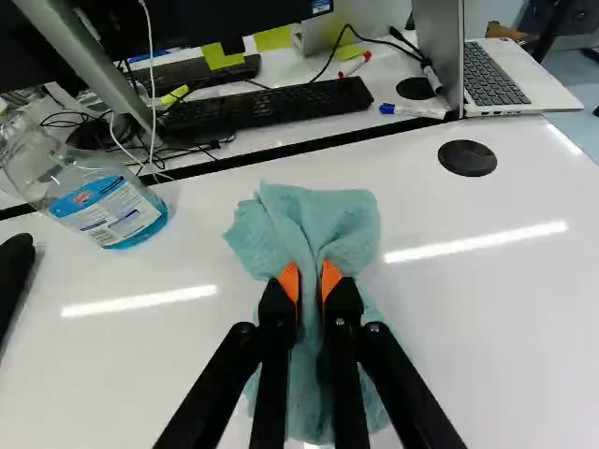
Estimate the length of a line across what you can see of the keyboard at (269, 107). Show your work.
True span ≈ 42.5 cm
Endpoints: (165, 124), (368, 92)
Apparent span = sqrt((368 - 165)^2 + (124 - 92)^2) = 206 px
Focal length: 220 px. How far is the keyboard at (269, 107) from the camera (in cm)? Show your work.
Distance from the camera = focal length * true span / apparent span = 220 * 42.5 / 206 = 45.4 cm
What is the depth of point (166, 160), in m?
0.456
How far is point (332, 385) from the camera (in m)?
0.097
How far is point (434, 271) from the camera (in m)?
0.287
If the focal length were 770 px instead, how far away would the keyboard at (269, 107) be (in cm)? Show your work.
Distance from the camera = focal length * true span / apparent span = 770 * 42.5 / 206 = 158.9 cm
